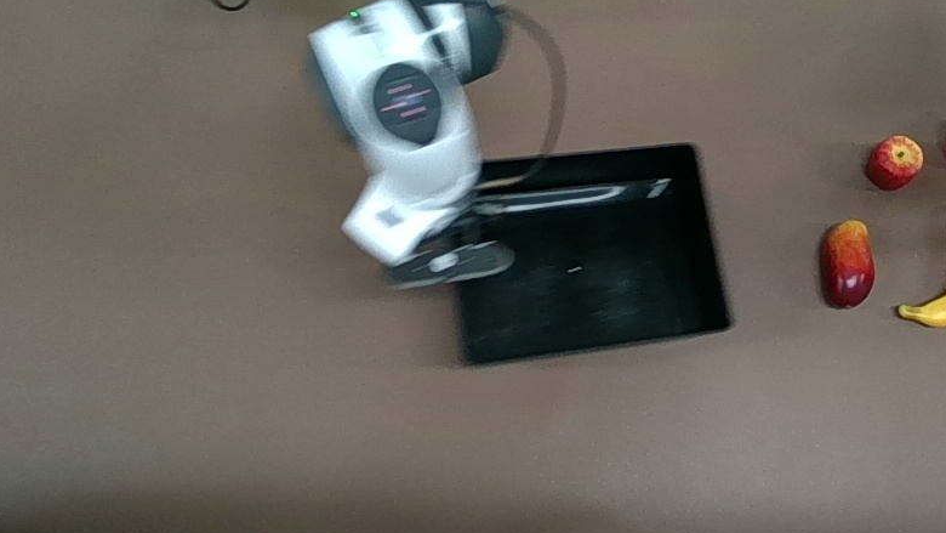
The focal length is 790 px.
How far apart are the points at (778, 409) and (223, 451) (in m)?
0.72
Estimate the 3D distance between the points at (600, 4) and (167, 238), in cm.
71.7
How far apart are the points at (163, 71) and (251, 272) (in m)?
0.36
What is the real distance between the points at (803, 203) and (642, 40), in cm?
34.7
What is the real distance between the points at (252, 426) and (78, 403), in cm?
23.3
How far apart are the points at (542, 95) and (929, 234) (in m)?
0.59
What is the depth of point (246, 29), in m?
1.21
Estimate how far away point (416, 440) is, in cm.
101.9
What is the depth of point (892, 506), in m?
0.99
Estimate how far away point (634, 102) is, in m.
1.18
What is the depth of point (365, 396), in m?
1.03
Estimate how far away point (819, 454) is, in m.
1.01
